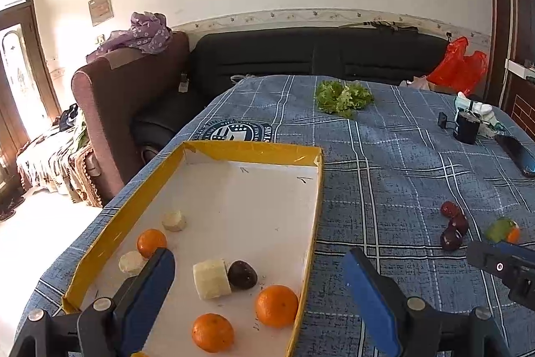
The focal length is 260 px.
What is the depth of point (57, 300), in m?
0.206
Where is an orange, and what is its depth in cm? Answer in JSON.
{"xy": [275, 302], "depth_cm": 18.8}
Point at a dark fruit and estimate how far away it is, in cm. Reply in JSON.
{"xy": [243, 278], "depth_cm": 22.1}
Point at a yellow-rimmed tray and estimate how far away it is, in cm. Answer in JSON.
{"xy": [250, 198], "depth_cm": 33.8}
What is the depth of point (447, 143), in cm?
38.5
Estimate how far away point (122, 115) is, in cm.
122.4
